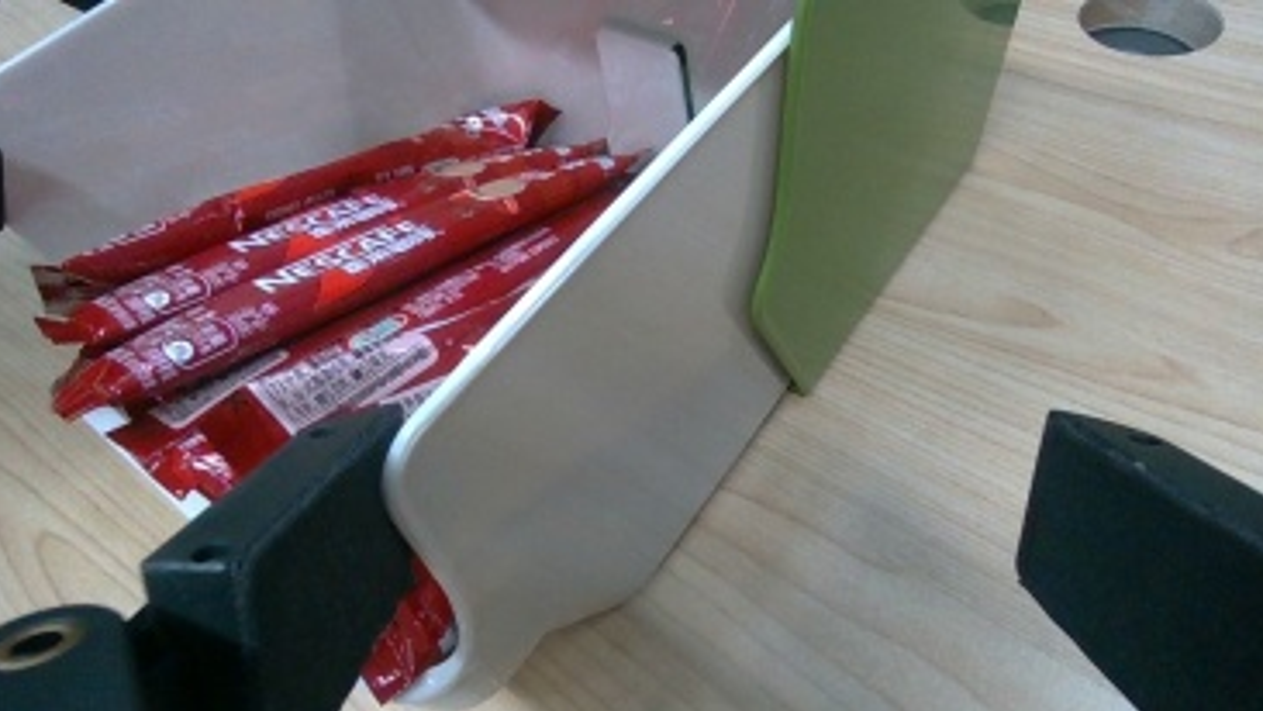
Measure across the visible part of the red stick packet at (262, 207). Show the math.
True size ≈ 12.3 cm
Edges: (65, 275), (555, 107)
Size in the image = √((555 - 65)² + (275 - 107)²) = 518 px
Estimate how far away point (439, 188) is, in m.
0.18
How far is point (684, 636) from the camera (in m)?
0.18
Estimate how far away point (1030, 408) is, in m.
0.20
